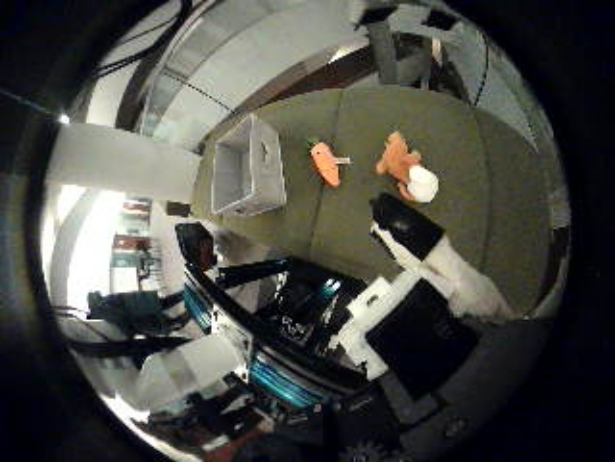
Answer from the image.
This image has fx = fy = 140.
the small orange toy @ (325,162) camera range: 41.9 centimeters
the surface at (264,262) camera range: 51.2 centimeters
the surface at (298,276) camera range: 63.1 centimeters
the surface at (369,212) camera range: 40.6 centimeters
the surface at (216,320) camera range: 27.8 centimeters
